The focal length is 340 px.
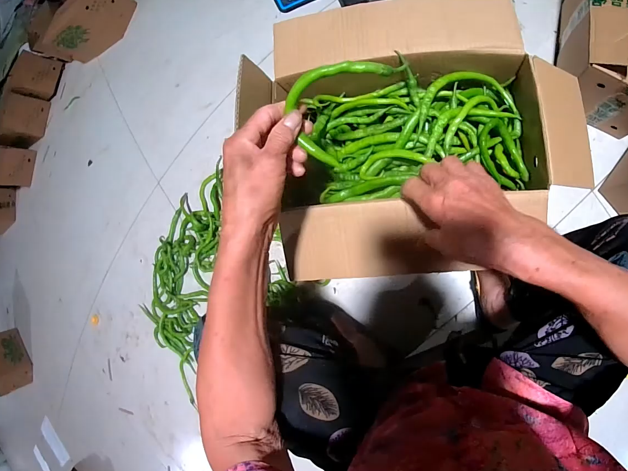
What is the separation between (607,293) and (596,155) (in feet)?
1.948

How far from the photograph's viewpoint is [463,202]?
0.269m

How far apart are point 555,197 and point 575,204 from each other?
5.1 centimetres

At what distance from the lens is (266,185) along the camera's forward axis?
282 mm

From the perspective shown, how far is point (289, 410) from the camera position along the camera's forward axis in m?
0.366

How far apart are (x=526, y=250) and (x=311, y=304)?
1.803ft

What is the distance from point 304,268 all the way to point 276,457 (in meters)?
0.242

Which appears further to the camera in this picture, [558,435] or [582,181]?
[582,181]

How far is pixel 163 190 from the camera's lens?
3.024 feet

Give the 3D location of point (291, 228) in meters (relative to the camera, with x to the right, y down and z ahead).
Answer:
(-0.029, -0.009, 0.443)

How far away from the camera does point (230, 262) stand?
290 mm

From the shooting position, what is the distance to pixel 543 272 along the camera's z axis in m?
0.222

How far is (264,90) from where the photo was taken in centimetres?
42.6

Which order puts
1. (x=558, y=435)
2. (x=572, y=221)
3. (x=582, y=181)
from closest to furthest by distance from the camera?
(x=558, y=435)
(x=582, y=181)
(x=572, y=221)

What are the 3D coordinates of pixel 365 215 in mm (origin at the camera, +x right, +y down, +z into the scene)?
(61, -24, 408)

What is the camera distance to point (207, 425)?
29.3 cm

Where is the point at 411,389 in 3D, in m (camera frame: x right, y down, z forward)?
(0.127, 0.211, 0.420)

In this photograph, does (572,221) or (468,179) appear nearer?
(468,179)

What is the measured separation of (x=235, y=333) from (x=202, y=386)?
0.070m

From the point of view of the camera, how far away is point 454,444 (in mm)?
271

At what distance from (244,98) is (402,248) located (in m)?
0.281

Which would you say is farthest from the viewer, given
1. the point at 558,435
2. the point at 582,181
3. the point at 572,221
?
the point at 572,221
